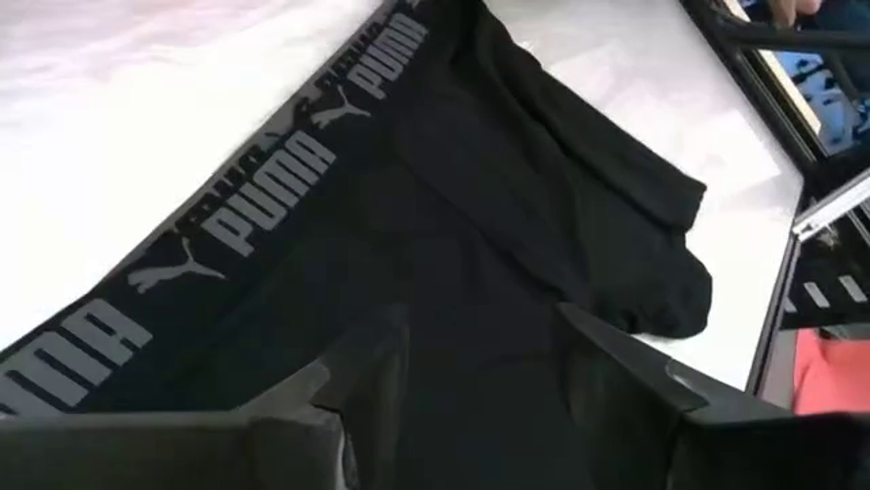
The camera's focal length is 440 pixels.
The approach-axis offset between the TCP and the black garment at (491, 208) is 0.195 m.
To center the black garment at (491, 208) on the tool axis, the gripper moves 0.025 m to the right and 0.022 m down.
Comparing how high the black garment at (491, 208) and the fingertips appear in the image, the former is higher.
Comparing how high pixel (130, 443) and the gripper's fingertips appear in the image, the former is lower.
